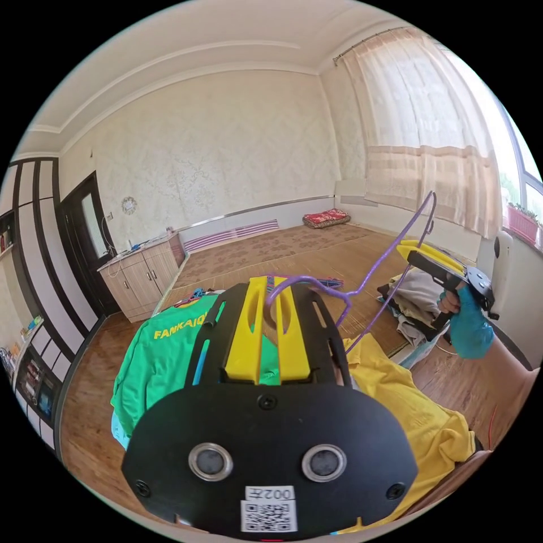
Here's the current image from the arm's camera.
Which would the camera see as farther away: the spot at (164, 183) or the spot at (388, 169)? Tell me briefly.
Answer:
The spot at (164, 183) is the farther one.
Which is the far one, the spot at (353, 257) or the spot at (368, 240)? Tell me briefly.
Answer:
The farther one is the spot at (368, 240).
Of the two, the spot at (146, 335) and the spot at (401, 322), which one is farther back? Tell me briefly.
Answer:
I'd go with the spot at (146, 335).
